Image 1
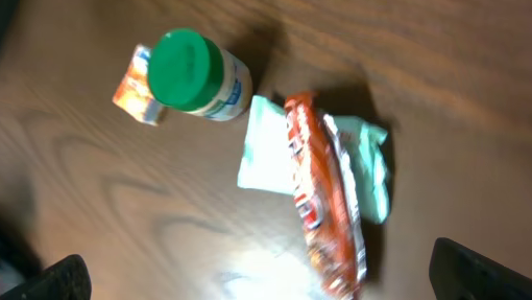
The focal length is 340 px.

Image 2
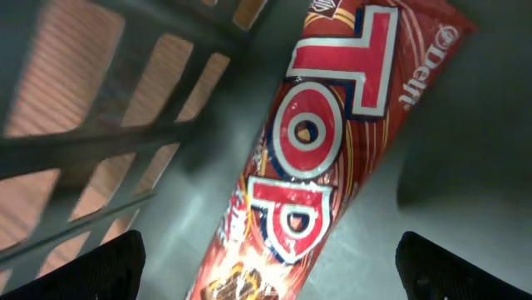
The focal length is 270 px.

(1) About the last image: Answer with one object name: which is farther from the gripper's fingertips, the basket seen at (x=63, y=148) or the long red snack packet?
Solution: basket
